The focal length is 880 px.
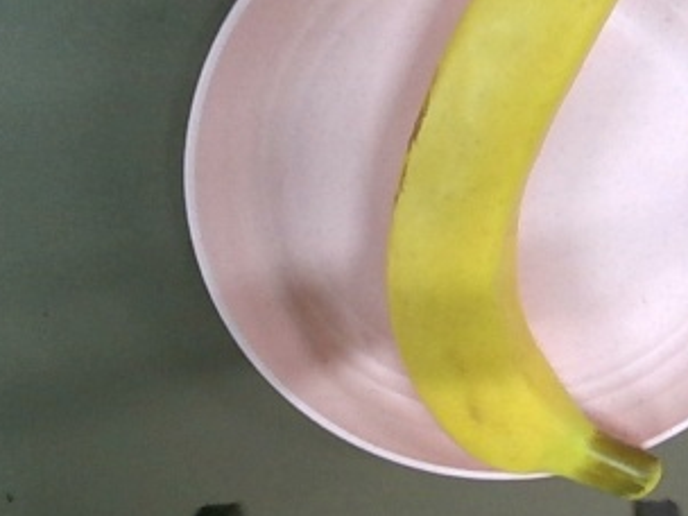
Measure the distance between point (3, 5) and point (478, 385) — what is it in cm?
17.7

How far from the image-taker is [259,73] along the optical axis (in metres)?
0.26

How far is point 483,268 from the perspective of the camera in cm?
24.5

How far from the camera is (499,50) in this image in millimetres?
221

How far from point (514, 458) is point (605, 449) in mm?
29

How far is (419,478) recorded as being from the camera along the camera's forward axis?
1.054 feet

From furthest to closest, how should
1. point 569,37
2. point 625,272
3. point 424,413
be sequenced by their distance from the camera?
point 424,413 → point 625,272 → point 569,37

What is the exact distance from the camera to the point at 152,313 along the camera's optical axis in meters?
0.30

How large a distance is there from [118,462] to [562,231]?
17.6cm

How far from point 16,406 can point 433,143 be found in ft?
0.59

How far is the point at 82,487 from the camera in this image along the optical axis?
13.11 inches

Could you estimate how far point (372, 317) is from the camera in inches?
11.26

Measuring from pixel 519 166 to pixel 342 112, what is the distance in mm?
58

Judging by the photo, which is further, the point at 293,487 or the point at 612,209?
the point at 293,487

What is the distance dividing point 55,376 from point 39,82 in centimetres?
10.0

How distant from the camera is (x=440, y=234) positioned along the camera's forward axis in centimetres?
24.2

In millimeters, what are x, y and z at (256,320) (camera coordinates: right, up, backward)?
(-25, -19, -277)

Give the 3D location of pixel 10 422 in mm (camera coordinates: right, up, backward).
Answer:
(-112, -56, -325)

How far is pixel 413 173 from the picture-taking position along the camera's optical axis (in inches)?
9.46

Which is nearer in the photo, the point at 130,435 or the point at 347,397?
the point at 347,397

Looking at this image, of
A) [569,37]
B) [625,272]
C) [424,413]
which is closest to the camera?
[569,37]

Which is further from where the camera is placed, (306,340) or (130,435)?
(130,435)

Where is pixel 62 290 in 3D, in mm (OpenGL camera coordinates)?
(-89, -10, -304)
